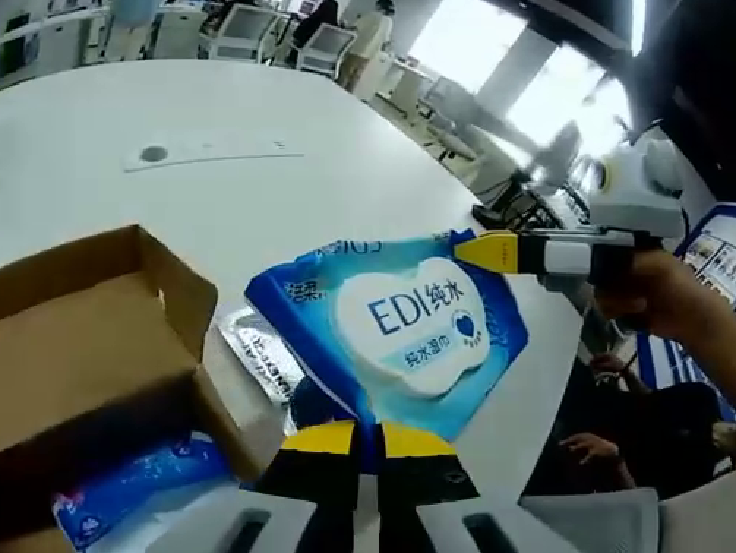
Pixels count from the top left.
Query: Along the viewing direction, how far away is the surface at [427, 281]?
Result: ~17.7 centimeters
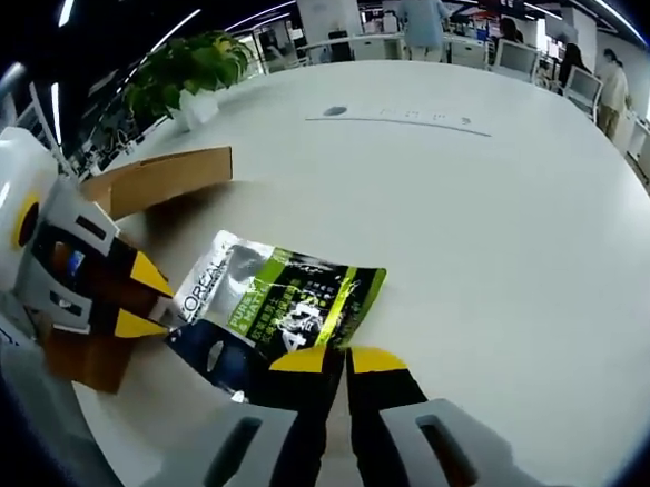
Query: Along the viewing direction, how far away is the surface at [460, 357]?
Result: ~11.0 centimeters
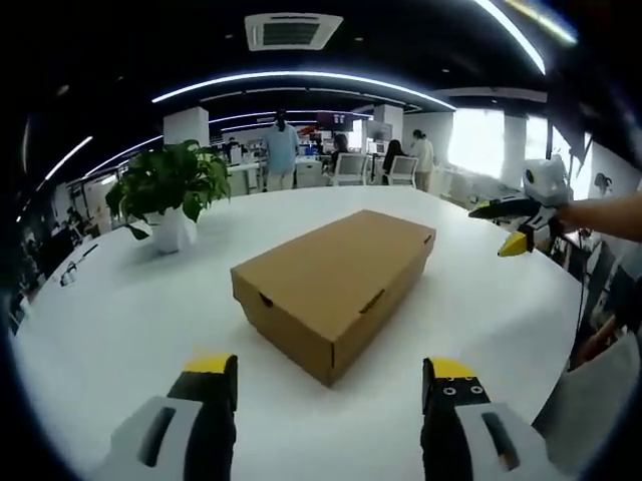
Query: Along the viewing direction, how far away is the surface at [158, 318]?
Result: ~26.3 centimeters
